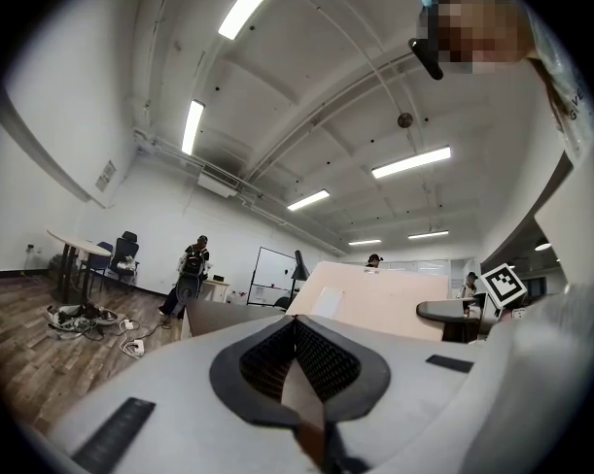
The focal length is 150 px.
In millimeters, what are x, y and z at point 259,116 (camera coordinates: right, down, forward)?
(-643, -2104, 2098)

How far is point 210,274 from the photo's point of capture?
10.025ft

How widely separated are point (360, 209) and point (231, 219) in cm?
402.7

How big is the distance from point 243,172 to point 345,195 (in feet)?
9.48

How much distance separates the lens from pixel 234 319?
0.75m

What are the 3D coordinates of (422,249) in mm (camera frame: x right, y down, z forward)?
(4613, 428, 4495)

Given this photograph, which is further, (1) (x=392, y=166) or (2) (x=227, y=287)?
(2) (x=227, y=287)

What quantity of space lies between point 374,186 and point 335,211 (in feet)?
5.71

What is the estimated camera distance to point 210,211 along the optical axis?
11.506 ft

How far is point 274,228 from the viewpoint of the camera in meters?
4.79

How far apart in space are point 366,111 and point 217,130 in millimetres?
2727

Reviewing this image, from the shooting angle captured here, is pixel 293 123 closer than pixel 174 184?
Yes

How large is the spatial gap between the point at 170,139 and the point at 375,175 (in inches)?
167.26

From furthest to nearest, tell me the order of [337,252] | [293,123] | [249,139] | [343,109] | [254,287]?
[337,252] → [254,287] → [249,139] → [293,123] → [343,109]

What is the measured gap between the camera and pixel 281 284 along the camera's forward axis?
142.70 inches

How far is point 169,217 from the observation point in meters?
2.82

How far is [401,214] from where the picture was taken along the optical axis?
14.448 feet

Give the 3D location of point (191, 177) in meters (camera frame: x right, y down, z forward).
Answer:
(-2.747, -1.576, 3.195)

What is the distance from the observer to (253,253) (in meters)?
4.16

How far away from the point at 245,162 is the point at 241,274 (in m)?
2.89

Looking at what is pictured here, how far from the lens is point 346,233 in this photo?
21.110ft

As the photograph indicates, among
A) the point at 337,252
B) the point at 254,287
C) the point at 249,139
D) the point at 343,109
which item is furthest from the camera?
the point at 337,252

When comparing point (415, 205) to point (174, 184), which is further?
point (415, 205)
